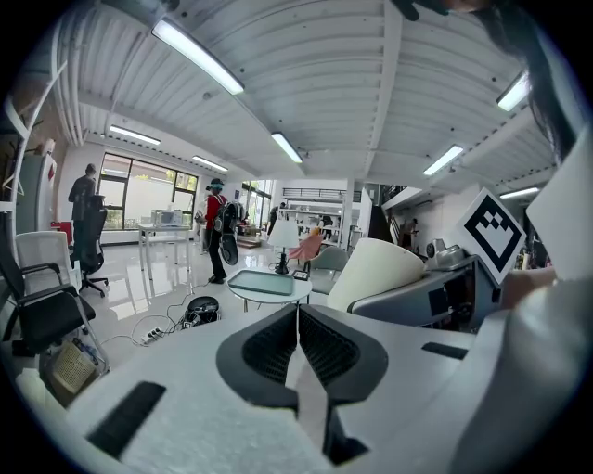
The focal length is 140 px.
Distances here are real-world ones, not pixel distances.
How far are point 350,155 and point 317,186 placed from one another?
93.94 inches

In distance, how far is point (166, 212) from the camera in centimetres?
162.5

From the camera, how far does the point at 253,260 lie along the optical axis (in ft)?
11.05

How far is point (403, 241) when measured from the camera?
5.30 m

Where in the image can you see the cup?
(376,271)

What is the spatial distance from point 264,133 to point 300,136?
29.52 inches

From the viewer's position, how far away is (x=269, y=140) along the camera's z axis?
2798mm

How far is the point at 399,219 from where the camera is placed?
6437 millimetres

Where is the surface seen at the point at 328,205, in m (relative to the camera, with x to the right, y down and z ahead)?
(0.997, -0.971, 4.187)

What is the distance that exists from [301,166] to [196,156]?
287.8cm

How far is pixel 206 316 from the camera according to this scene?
3.310 feet

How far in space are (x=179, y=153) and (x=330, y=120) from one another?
14.034 ft

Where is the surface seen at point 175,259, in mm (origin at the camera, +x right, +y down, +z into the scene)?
(-2392, 444, 2262)

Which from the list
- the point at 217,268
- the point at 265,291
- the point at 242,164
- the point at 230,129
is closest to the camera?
the point at 265,291

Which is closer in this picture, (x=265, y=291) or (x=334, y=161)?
(x=265, y=291)

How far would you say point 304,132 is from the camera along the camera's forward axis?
7.896 ft

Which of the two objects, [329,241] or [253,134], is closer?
[253,134]

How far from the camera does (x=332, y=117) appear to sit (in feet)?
6.20
